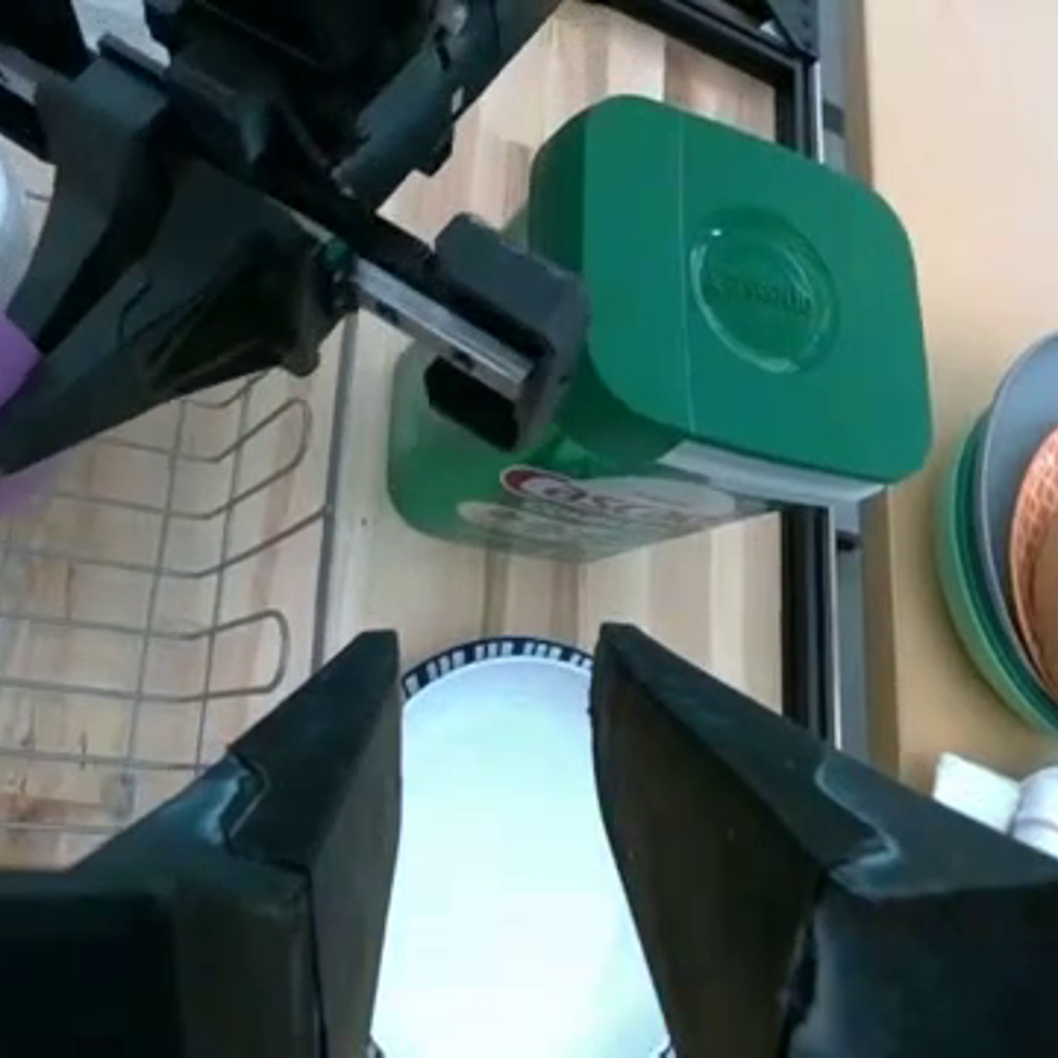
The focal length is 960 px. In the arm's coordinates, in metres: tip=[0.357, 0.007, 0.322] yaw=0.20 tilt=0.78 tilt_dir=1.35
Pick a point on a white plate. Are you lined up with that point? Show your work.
White plate: at (495, 780)
Going straight down, the gripper lands at: (136, 813)
Gap right in the picture ~ 0.169 m
Gap up in the picture ~ 0.020 m
Picture right, in the arm's axes = (cos(yaw), sin(yaw)) = (cos(0.20), sin(0.20)) = (0.980, 0.199)
Picture up, in the arm's axes = (-sin(yaw), cos(yaw)) = (-0.199, 0.980)
Move = gap right * picture right + gap up * picture up = 0.169 * (0.980, 0.199) + 0.020 * (-0.199, 0.980) = (0.162, 0.053) m
Goal = tip + move = (0.357, 0.007) + (0.162, 0.053) = (0.519, 0.060) m
Length of the move = sqrt(0.162**2 + 0.053**2) = 0.170 m
Lined up (within 0.02 m)? 0.170 >= 0.02, so no
